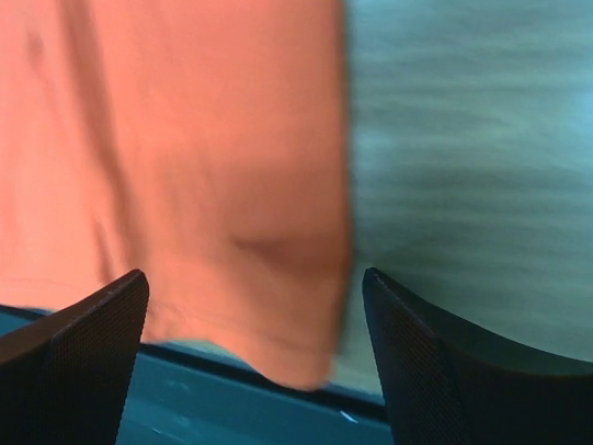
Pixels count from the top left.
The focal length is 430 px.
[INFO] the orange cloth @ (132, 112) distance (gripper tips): 77 mm
